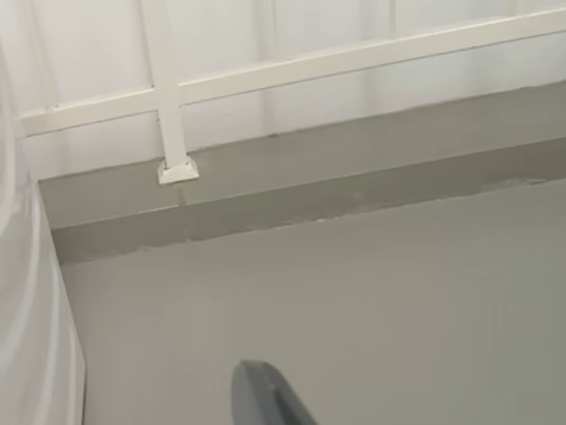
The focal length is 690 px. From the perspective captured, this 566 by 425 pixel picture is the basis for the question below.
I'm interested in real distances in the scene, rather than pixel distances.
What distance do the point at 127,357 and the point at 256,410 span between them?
2.908ft

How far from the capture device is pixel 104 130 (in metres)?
1.367

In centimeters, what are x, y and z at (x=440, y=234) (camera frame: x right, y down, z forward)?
(23.5, 3.9, 120.1)

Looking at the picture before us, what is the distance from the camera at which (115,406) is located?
84.5 cm

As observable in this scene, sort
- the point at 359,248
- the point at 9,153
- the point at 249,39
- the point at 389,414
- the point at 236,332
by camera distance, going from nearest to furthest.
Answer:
the point at 9,153 → the point at 389,414 → the point at 236,332 → the point at 359,248 → the point at 249,39

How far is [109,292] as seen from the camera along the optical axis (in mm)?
1117

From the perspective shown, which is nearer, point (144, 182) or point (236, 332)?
point (236, 332)

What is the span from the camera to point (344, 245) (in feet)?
3.922

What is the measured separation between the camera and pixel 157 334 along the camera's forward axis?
0.996m

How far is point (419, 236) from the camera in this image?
1.197 metres

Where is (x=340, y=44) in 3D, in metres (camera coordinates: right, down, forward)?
(0.089, -0.302, 1.391)

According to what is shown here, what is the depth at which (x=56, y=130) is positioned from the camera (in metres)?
1.263

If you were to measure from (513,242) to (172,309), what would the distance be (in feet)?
1.691

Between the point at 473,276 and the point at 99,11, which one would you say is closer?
the point at 473,276

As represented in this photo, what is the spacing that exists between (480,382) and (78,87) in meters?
0.862

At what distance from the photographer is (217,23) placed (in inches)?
52.12

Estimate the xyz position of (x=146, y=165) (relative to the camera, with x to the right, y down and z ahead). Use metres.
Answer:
(-0.274, -0.099, 1.396)

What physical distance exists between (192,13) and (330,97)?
0.332 meters

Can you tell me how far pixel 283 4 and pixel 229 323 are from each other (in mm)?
622

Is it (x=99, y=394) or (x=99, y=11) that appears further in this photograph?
(x=99, y=11)

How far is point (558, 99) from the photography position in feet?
4.867

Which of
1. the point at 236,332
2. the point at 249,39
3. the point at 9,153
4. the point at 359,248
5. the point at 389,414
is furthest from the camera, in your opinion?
the point at 249,39

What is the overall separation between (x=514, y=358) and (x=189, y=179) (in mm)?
654
